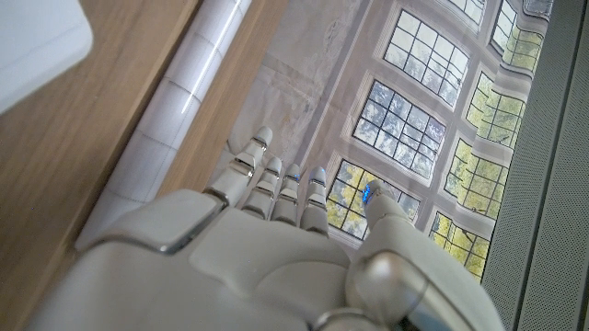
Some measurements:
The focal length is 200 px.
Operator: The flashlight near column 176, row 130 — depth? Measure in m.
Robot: 0.187 m
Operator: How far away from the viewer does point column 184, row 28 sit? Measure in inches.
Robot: 7.6 in
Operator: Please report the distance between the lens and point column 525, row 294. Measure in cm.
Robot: 99.1 cm
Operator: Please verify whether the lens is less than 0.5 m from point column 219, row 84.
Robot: yes
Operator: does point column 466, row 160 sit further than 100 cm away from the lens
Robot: no
